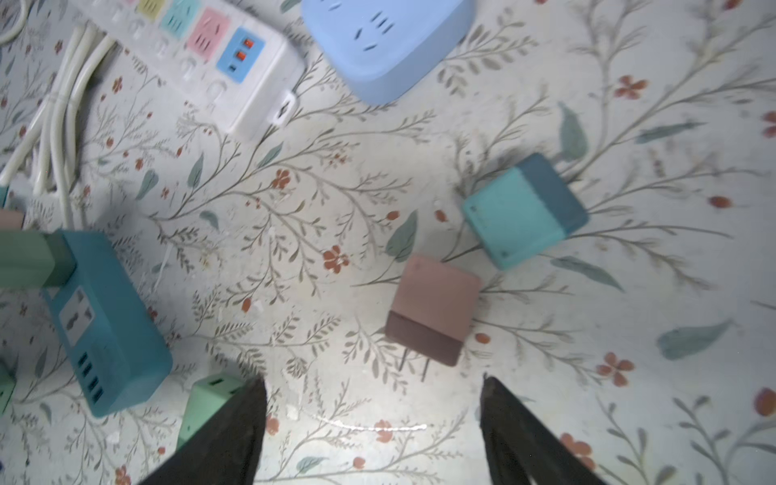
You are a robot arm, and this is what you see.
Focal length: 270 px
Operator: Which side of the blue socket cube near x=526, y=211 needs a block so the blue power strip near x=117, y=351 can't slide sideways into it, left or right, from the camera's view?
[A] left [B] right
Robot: [A] left
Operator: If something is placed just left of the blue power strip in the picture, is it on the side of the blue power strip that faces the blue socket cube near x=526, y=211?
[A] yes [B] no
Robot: [B] no
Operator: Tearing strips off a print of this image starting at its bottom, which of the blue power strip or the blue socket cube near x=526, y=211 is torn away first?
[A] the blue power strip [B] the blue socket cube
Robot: [A] the blue power strip
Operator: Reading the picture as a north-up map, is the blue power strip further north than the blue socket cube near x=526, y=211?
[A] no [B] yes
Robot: [A] no
